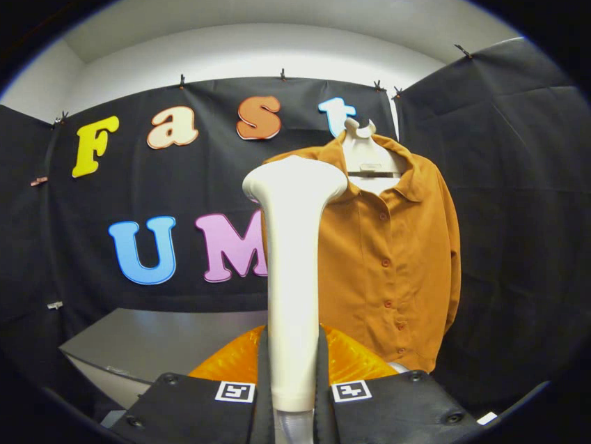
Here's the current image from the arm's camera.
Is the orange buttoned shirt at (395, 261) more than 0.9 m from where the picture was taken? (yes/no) No.
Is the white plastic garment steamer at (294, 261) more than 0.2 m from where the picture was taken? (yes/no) No.
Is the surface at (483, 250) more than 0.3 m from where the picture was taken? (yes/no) Yes.
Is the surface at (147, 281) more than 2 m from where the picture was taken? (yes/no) No.
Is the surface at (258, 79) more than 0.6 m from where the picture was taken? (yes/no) Yes.
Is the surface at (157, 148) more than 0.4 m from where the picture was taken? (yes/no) Yes.
